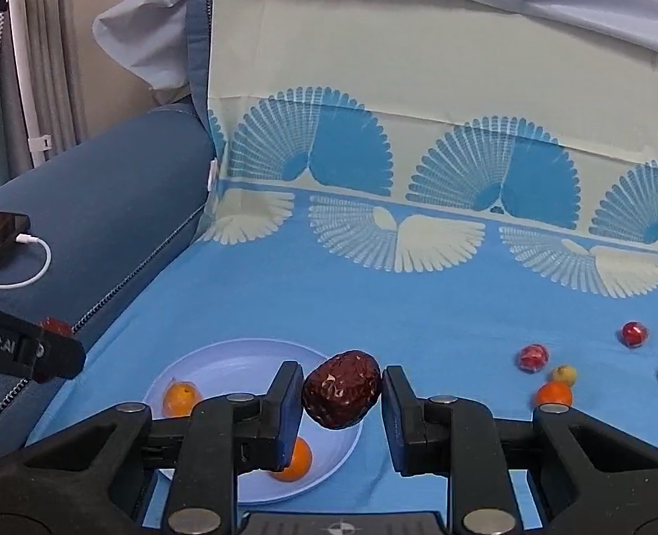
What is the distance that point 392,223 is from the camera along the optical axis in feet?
2.546

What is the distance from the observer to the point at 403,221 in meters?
0.779

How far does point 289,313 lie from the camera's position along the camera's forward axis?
60.2 centimetres

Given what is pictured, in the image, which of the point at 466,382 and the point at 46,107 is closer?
the point at 466,382

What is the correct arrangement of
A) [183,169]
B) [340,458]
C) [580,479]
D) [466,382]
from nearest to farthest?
[580,479]
[340,458]
[466,382]
[183,169]

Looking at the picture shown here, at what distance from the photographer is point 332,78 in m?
0.749

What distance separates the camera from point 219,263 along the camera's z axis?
2.280 feet

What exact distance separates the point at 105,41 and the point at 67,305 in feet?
1.718

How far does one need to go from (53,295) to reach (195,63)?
0.508 metres

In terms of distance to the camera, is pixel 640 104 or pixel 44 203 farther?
pixel 640 104

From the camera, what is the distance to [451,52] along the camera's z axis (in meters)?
0.696

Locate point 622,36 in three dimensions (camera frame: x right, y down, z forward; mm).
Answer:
(449, -354, 611)

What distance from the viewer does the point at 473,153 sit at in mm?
742

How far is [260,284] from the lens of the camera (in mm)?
655

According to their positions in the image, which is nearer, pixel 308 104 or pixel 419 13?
pixel 419 13

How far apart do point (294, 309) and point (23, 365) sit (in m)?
0.472

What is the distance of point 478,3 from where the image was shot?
65.9 centimetres

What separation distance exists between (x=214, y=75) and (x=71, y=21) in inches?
21.30

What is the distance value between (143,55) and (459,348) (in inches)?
28.27

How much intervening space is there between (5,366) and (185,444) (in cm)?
9.5

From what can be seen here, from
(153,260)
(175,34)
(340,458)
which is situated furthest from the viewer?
(175,34)

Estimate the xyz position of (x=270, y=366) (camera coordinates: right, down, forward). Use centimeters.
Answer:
(-6.0, 10.1, 50.2)

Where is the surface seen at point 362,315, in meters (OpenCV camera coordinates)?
(0.040, 0.058, 0.599)
